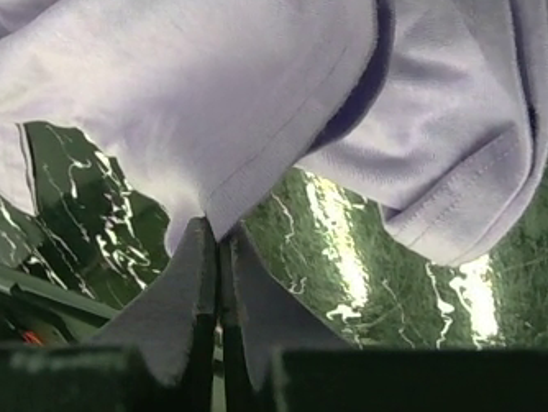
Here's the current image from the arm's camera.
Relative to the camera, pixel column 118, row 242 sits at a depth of 15.9 inches.
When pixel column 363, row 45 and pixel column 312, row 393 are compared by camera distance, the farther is pixel column 363, row 45.
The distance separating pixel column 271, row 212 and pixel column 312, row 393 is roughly 10.4 inches.
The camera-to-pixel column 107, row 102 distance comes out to 9.9 inches.
